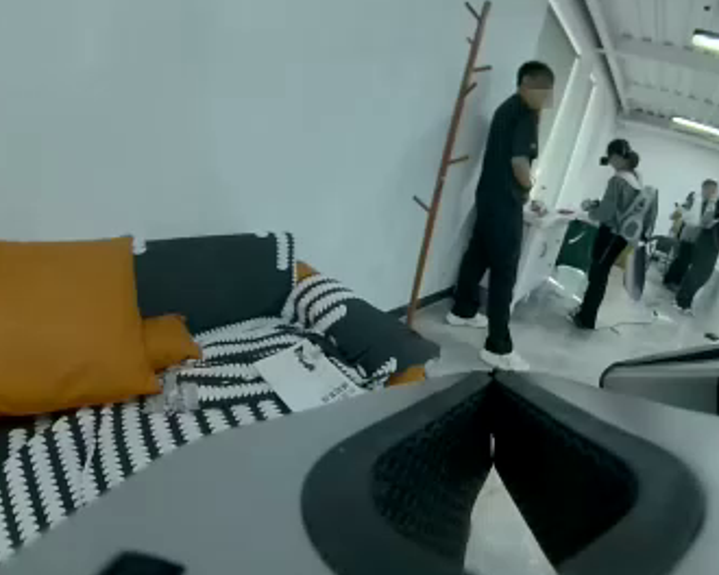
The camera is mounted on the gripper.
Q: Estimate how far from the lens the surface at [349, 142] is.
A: Approx. 1.3 metres
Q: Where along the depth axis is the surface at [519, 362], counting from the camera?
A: Approx. 1.8 metres
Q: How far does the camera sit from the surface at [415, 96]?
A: Approx. 1.4 metres
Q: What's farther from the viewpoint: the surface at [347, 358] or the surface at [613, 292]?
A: The surface at [613, 292]
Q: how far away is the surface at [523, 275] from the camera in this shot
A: Approx. 2.1 metres
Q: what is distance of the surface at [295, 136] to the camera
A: Approx. 1.1 metres
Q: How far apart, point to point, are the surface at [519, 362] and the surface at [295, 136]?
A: Approx. 1.6 metres
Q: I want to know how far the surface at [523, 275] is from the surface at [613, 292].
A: Approx. 1.7 metres
